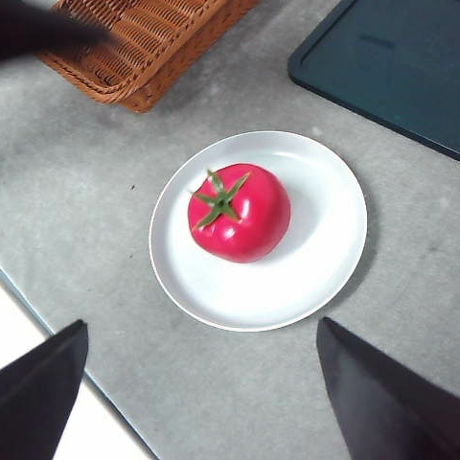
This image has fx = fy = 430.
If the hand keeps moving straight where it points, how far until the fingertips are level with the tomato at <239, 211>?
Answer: It's 20.3 cm.
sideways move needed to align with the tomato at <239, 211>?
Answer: Roughly 2.7 cm to the right for the tomato at <239, 211>.
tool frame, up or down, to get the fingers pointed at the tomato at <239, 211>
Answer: To aim directly at the tomato at <239, 211>, the end effector must shift, in its own frame, down.
